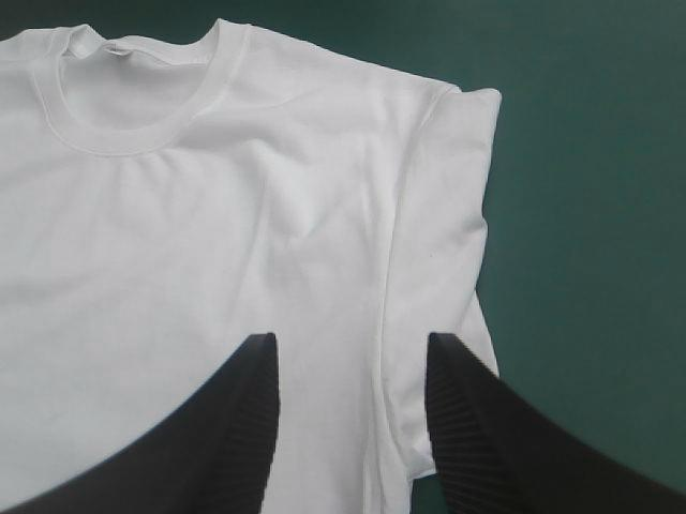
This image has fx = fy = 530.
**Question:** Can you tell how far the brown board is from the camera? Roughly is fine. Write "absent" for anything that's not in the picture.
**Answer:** absent

**Question:** I'd like the distance from the camera to the spot at (131,462). Roughly is fine.
**Answer:** 72 mm.

**Question:** How far is the spot at (637,20) from me, looking through this camera? Roughly is fine.
**Answer:** 368 mm.

**Question:** Any collar in view? (yes/no)
**Answer:** Yes.

